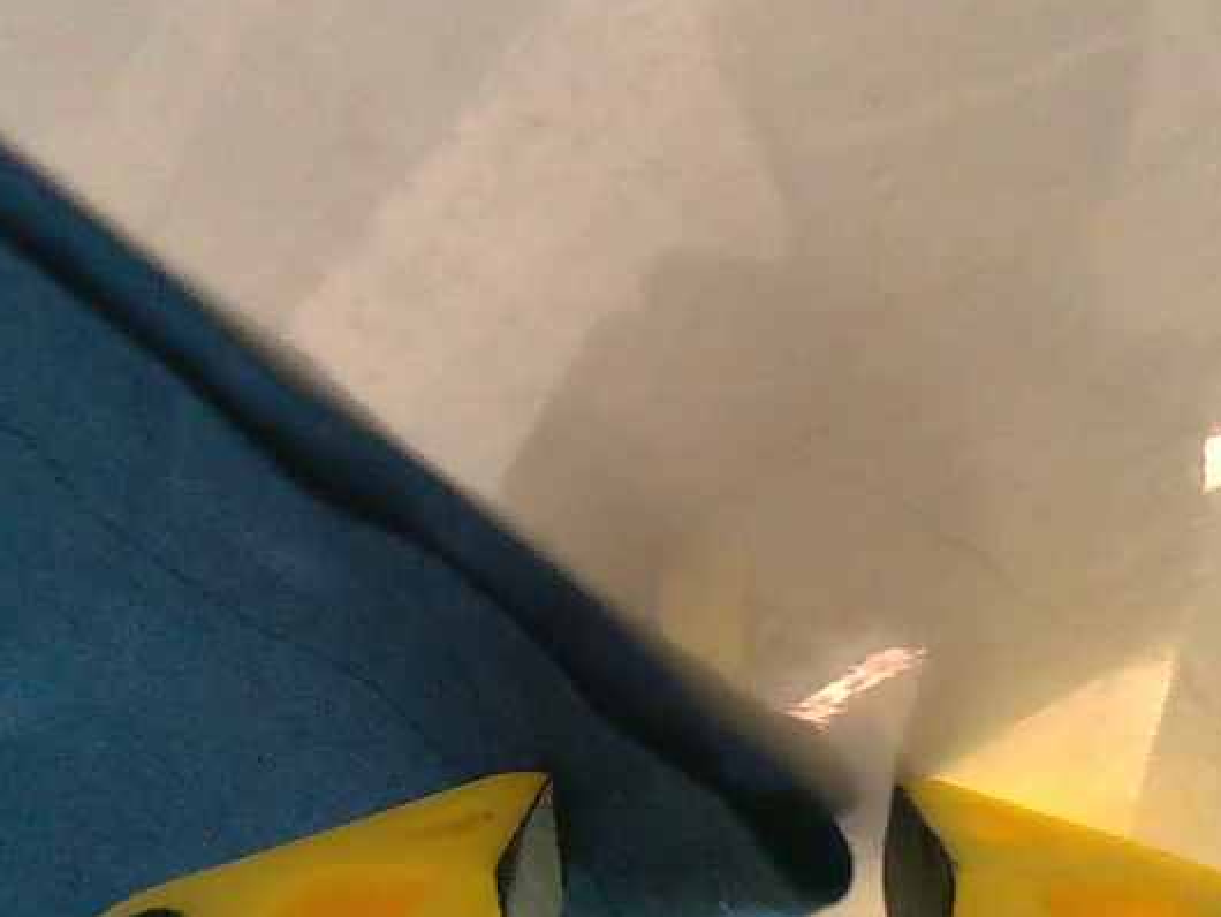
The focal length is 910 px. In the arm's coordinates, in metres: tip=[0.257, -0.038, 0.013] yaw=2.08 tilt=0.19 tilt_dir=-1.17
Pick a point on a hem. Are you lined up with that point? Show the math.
Hem: pixel (766, 830)
Where the gripper would land: (727, 817)
Gap right in the image ≈ 0.004 m
Gap up in the image ≈ -0.001 m
Image right, in the arm's axes = (cos(yaw), sin(yaw)) = (cos(2.08), sin(2.08)) = (-0.487, 0.873)
Image up, in the arm's axes = (-sin(yaw), cos(yaw)) = (-0.873, -0.487)
Move = gap right * image right + gap up * image up = 0.004 * (-0.487, 0.873) + (-0.001) * (-0.873, -0.487) = (-0.001, 0.004) m
Goal = tip + move = (0.257, -0.038) + (-0.001, 0.004) = (0.256, -0.034) m
Distance to move = sqrt((-0.001)^2 + 0.004^2) = 0.004 m
Lined up (within 0.02 m)? 0.004 < 0.02, so yes
